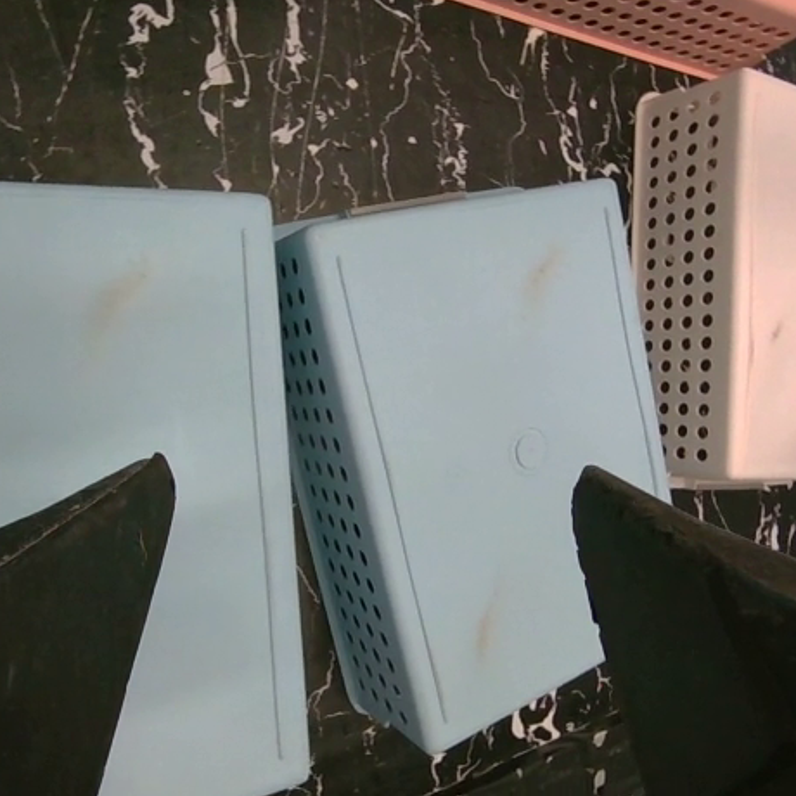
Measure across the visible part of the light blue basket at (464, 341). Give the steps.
Actual size ≈ 26.0 cm
Edges: (433, 204), (519, 704)
Apparent size = √((519 - 433)² + (704 - 204)²) = 507 px
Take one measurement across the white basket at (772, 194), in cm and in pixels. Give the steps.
Actual size ≈ 26.4 cm
Edges: (770, 77), (770, 481)
Apparent size = 481 - 77 = 404 px
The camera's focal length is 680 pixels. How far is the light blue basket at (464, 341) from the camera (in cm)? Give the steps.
Distance = focal length × actual size / apparent size = 680 × 26.0 / 507 = 34.9 cm
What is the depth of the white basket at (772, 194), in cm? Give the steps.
Distance = focal length × actual size / apparent size = 680 × 26.4 / 404 = 44.4 cm
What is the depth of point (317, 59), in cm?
39.2
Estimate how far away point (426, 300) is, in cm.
32.8
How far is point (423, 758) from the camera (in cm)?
42.7
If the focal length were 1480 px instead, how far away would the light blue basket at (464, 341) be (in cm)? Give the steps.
Distance = focal length × actual size / apparent size = 1480 × 26.0 / 507 = 75.9 cm
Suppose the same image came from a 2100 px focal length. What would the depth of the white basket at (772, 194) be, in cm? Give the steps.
Distance = focal length × actual size / apparent size = 2100 × 26.4 / 404 = 137.2 cm
